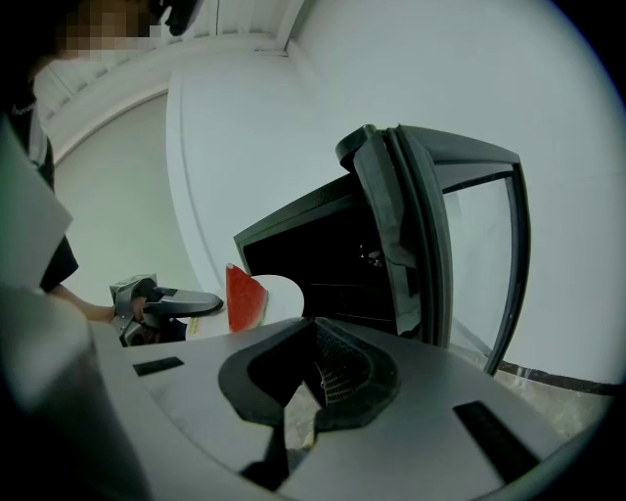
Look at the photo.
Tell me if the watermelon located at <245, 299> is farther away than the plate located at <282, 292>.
No.

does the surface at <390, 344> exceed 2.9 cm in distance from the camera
Yes.

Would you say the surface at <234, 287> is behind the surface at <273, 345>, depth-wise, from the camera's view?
Yes.

